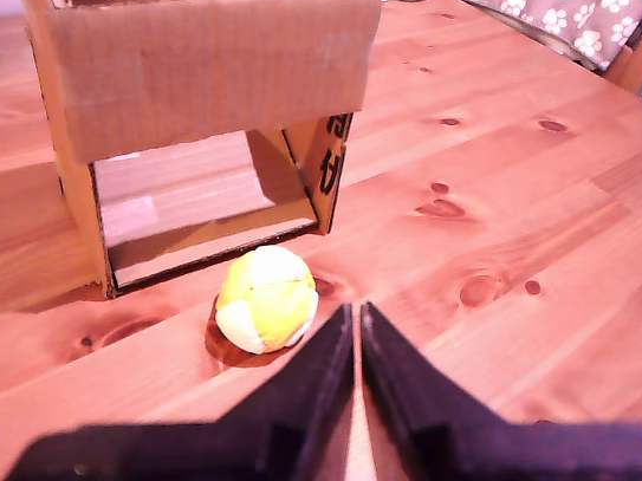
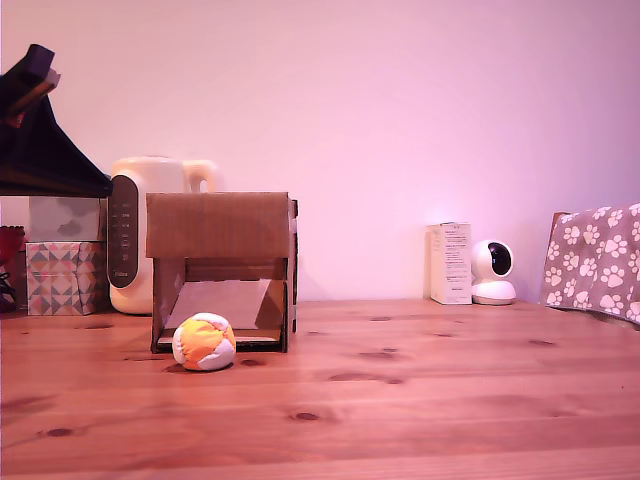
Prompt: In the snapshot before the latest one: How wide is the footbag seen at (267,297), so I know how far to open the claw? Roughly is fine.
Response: 0.05 metres

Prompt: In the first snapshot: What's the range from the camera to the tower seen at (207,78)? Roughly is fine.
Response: 0.24 metres

